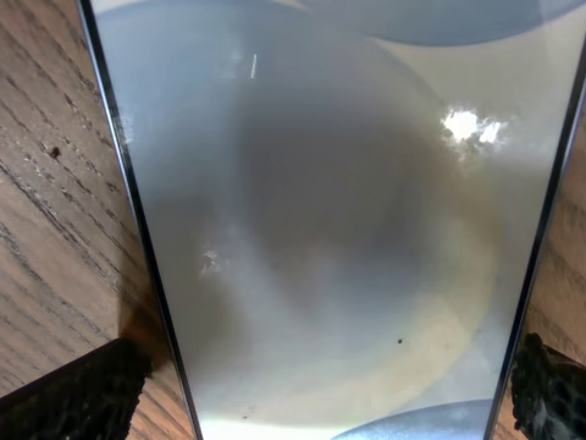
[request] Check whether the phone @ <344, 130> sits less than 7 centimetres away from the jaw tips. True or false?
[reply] true
